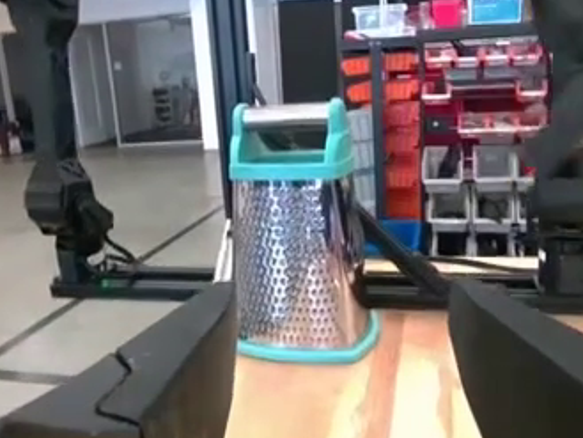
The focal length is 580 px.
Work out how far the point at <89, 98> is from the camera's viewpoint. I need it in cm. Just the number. 525.4
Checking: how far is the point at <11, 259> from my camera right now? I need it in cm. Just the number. 366.2
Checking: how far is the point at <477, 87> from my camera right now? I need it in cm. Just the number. 224.1
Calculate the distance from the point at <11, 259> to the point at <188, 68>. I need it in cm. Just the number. 239.2
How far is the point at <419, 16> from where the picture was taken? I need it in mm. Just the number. 2537
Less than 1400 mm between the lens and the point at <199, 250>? no
